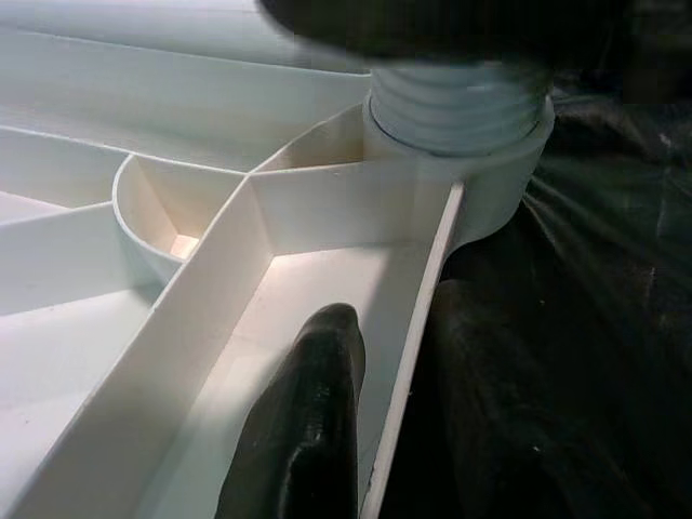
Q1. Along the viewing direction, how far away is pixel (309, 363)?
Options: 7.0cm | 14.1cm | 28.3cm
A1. 7.0cm

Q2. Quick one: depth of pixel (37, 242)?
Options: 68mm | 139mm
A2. 139mm

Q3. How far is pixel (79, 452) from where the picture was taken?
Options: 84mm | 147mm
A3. 84mm

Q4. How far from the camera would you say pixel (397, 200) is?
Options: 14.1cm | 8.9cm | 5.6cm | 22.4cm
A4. 14.1cm

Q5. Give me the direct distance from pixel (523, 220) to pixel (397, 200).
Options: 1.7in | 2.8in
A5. 1.7in

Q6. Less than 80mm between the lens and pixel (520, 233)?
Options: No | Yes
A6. No

